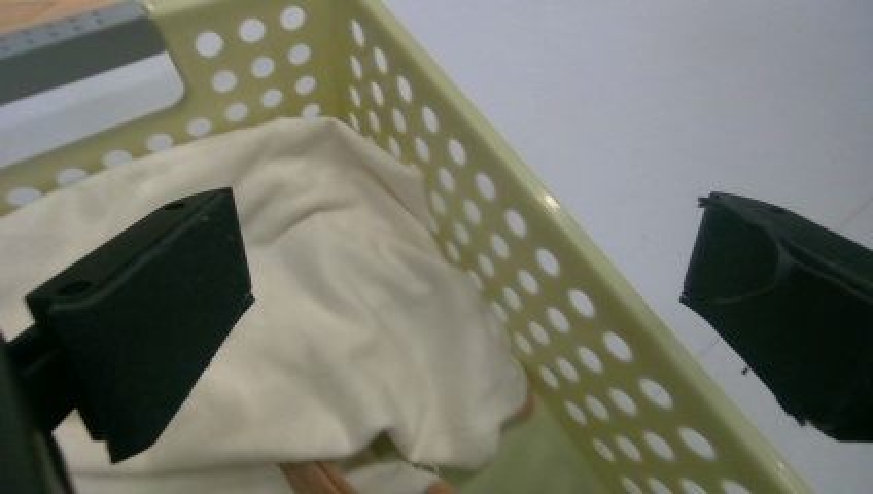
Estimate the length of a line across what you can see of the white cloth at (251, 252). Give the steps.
True span ≈ 11.2 cm
Opposite edges: (237, 133), (276, 462)
Apparent span = √((276 - 237)² + (462 - 133)²) = 331 px
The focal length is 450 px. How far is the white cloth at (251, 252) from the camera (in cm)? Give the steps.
Depth = focal length × true span / apparent span = 450 × 11.2 / 331 = 15.2 cm
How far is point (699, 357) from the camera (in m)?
0.196
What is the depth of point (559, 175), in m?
0.227
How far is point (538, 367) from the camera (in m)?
0.163
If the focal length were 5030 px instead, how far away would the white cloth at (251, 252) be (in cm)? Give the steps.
Depth = focal length × true span / apparent span = 5030 × 11.2 / 331 = 170.2 cm
